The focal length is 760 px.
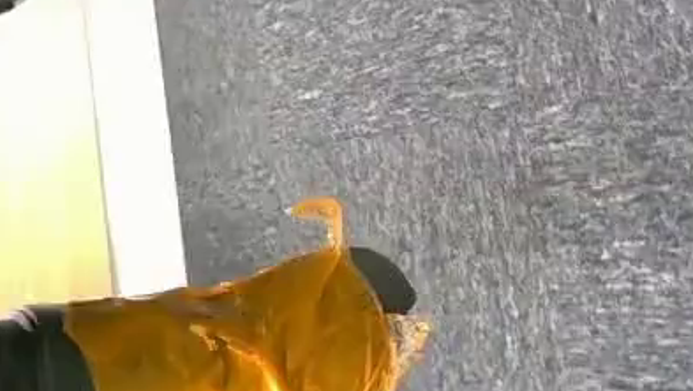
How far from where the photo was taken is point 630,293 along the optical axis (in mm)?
589

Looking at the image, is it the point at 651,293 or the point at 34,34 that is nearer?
the point at 651,293

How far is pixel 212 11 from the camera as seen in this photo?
1040 millimetres

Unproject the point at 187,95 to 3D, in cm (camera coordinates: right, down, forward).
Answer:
(-23.1, -14.8, 112.2)

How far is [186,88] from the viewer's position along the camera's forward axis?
1.126m

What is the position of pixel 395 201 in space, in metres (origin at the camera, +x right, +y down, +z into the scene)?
(0.053, 0.005, 0.794)

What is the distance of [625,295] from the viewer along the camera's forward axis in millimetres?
593

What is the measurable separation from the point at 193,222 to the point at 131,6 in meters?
0.347

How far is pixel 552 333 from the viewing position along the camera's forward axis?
2.150ft

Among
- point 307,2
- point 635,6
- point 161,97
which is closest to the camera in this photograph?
point 635,6

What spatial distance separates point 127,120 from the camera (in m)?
1.161

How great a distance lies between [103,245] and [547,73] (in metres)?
0.755

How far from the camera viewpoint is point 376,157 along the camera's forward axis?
810 mm

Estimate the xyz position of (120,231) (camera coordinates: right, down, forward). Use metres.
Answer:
(-0.331, 0.051, 1.151)

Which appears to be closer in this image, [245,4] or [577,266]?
[577,266]

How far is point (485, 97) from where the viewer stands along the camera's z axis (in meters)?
0.680

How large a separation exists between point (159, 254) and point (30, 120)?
0.269 metres

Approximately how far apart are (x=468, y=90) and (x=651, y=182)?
0.201m

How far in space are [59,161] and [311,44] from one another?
0.452m

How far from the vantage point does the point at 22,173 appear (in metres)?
1.080

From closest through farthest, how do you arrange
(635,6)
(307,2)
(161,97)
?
1. (635,6)
2. (307,2)
3. (161,97)

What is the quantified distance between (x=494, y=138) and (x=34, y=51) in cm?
72.6

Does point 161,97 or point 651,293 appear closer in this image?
point 651,293
